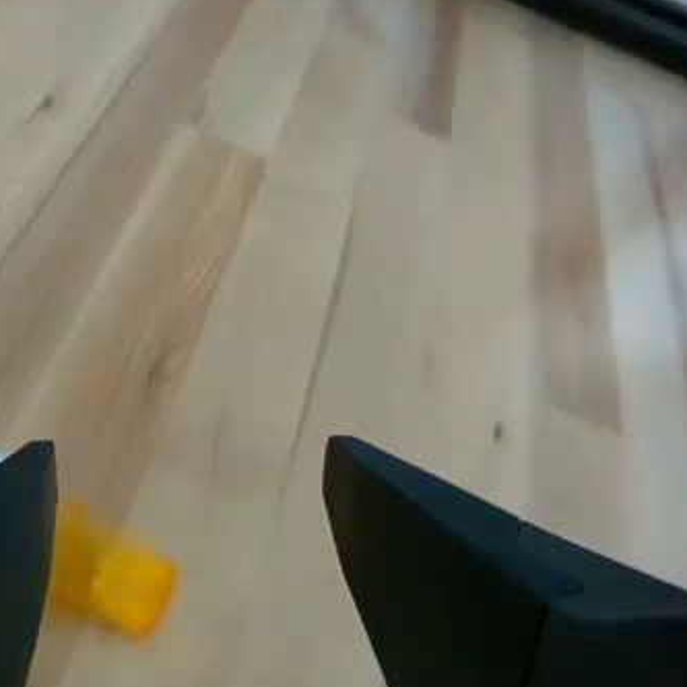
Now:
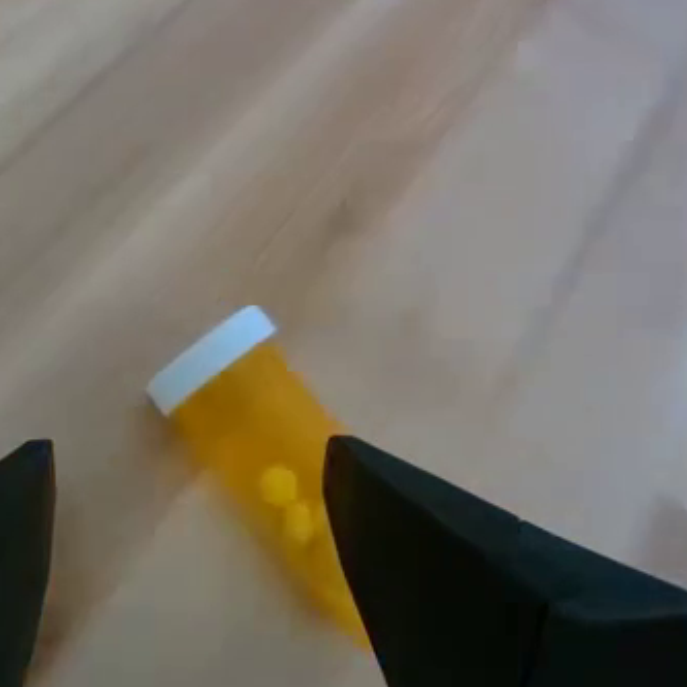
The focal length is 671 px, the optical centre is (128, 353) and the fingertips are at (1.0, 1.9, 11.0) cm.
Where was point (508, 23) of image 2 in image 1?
[239, 203]
